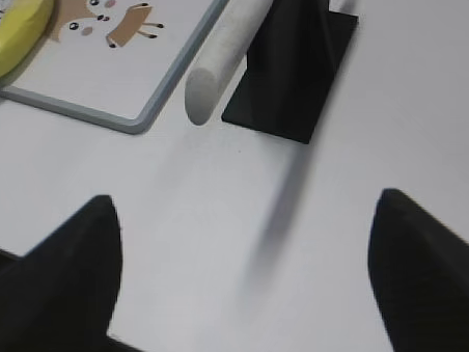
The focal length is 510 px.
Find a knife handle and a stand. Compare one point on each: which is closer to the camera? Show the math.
Knife handle: pixel (229, 43), depth ≈ 27.5 cm
Stand: pixel (296, 54), depth ≈ 40.9 cm
Compare the depths: 27.5 < 40.9
Answer: knife handle
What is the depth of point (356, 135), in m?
0.410
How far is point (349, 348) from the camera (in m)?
0.316
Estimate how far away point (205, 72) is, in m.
0.263
